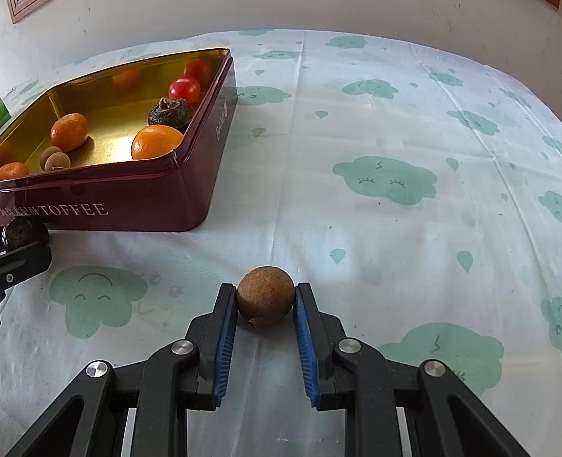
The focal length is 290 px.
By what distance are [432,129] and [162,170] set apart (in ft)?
0.74

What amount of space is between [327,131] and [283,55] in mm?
203

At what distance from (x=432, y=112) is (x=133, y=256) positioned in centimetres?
28.7

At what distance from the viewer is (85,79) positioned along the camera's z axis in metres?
0.23

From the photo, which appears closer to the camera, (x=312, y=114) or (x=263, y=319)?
(x=263, y=319)

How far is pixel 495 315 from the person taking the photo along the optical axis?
0.12 m

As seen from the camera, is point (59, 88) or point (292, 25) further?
point (292, 25)

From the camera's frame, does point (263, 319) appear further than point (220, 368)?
Yes

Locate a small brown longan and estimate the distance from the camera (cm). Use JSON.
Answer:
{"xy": [264, 296], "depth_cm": 10.9}

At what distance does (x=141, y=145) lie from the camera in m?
0.17

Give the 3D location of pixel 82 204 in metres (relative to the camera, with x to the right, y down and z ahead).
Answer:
(-0.115, -0.013, 0.137)

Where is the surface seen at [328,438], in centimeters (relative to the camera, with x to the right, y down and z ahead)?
(2.0, 8.4, 9.1)

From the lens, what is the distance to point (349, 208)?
0.17 meters

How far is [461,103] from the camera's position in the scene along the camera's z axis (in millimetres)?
262

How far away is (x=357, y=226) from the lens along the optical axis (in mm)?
156

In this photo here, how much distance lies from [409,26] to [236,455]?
692 millimetres

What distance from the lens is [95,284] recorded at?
0.13m

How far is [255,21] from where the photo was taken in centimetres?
49.5
